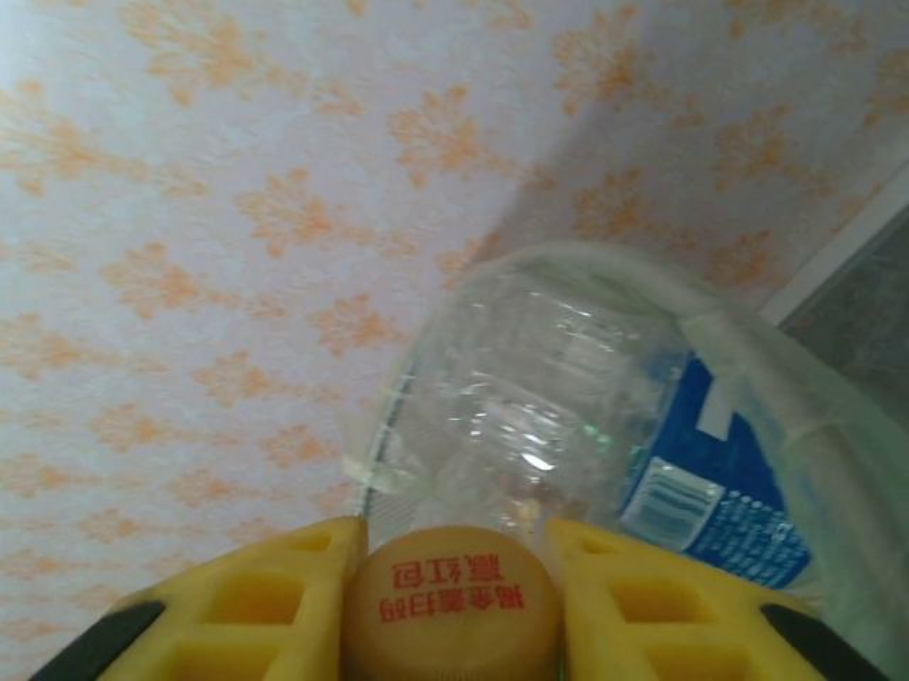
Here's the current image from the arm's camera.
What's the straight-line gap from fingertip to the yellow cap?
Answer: 2.3 cm
